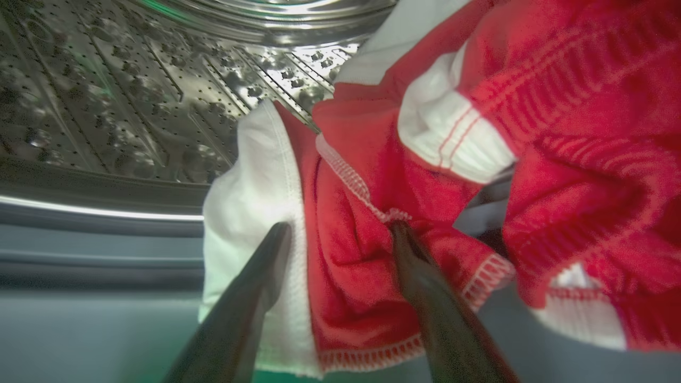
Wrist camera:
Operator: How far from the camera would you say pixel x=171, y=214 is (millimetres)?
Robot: 130 mm
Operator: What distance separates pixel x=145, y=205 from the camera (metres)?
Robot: 0.128 m
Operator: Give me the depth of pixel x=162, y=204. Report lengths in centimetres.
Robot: 13.2 cm
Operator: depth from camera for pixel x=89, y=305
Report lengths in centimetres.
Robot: 9.8 cm
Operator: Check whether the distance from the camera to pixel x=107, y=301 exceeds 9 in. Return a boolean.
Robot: False
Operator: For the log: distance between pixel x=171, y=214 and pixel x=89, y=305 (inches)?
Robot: 1.9 in
